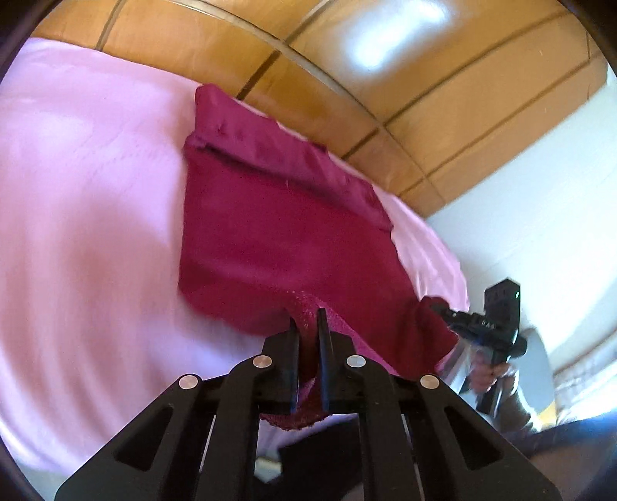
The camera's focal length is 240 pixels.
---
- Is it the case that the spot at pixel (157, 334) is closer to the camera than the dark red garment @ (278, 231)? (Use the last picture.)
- Yes.
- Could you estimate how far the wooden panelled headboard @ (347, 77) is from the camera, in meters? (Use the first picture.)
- 0.427 metres.
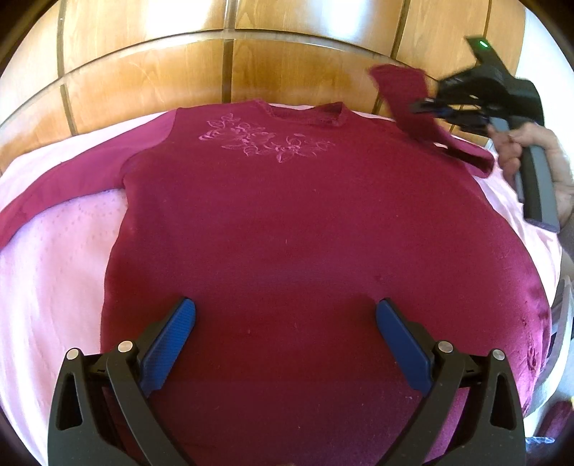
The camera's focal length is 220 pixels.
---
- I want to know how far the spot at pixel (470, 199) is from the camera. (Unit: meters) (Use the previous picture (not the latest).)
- 1.026 metres.
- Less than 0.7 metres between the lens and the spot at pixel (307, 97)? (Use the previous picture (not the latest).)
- Yes.
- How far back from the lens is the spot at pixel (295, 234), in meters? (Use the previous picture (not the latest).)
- 0.266 metres.
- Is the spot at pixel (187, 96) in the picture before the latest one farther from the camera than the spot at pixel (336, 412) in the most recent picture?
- Yes.
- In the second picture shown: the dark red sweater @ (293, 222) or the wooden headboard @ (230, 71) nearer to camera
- The dark red sweater.
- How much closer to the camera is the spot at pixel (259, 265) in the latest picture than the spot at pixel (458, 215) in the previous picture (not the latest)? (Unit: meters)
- 0.961 metres.
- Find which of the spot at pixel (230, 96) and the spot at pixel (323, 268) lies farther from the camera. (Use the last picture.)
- The spot at pixel (230, 96).
